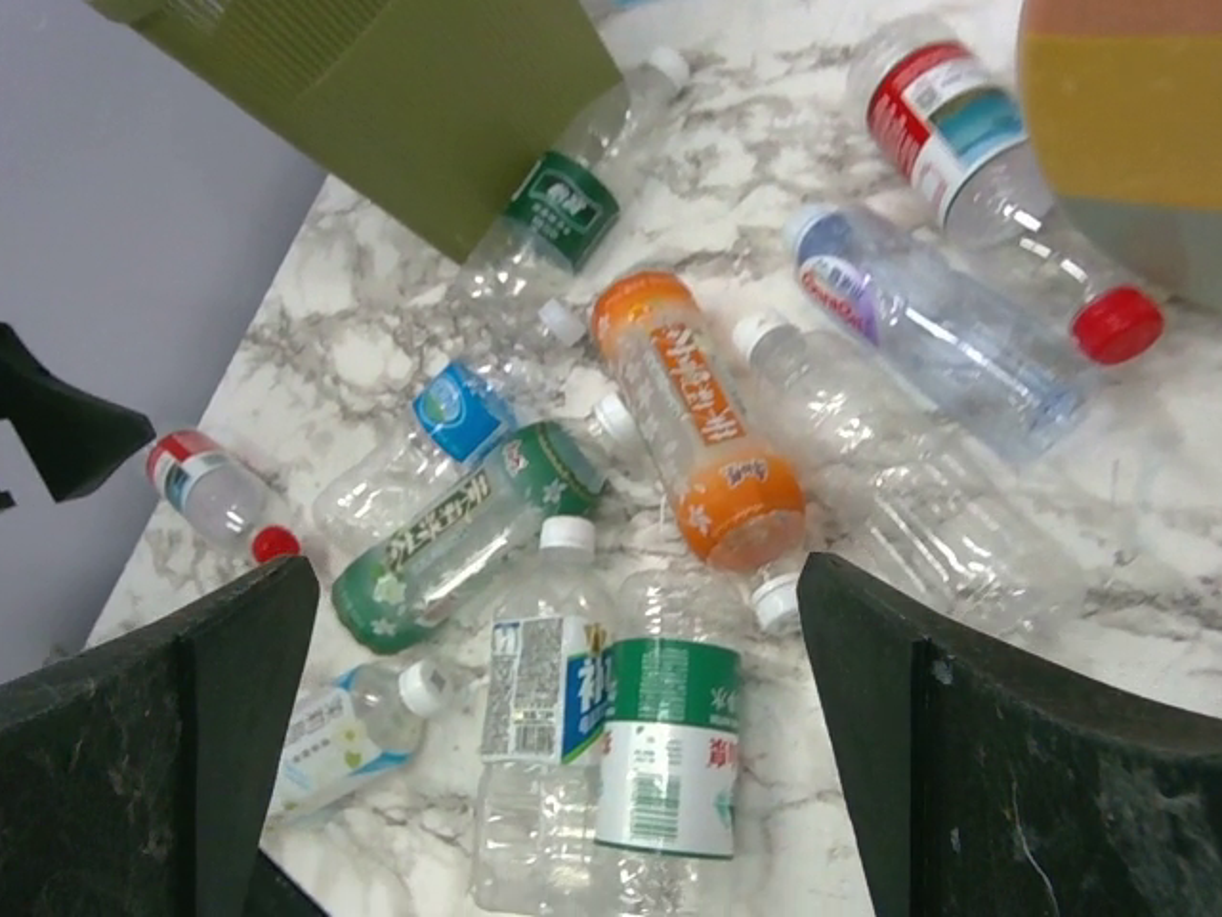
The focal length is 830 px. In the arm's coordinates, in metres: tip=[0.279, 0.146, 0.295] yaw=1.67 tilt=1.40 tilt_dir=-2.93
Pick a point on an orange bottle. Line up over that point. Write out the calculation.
Orange bottle: at (728, 472)
Going straight down, the gripper lands at: (916, 762)
Offset right in the image ≈ -0.049 m
Offset up in the image ≈ 0.127 m
Image right, in the arm's axes = (cos(yaw), sin(yaw)) = (cos(1.67), sin(1.67)) = (-0.099, 0.995)
Image up, in the arm's axes = (-sin(yaw), cos(yaw)) = (-0.995, -0.099)
Move = offset right * image right + offset up * image up = -0.049 * (-0.099, 0.995) + 0.127 * (-0.995, -0.099) = (-0.122, -0.061) m
New position = tip + move = (0.279, 0.146) + (-0.122, -0.061) = (0.157, 0.085) m
Distance to move = sqrt((-0.122)^2 + (-0.061)^2) = 0.136 m
Lined up before the move (within 0.02 m)? 0.136 >= 0.02, so no
